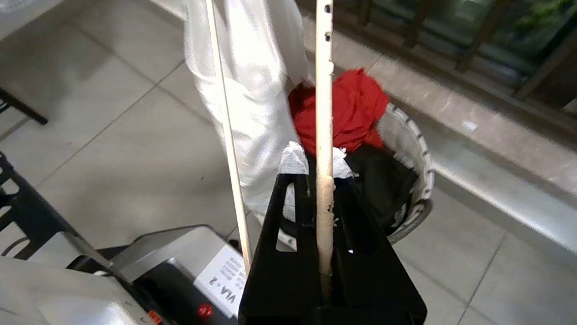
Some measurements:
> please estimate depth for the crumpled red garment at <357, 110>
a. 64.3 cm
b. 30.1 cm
a
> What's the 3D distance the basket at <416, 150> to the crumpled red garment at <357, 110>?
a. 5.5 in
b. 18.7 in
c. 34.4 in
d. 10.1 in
a
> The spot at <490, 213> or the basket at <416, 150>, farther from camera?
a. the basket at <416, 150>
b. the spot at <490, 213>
b
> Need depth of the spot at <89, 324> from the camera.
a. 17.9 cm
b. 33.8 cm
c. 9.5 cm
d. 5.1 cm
b
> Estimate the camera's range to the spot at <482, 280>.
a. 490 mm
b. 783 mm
b
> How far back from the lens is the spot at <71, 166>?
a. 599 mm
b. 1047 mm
b
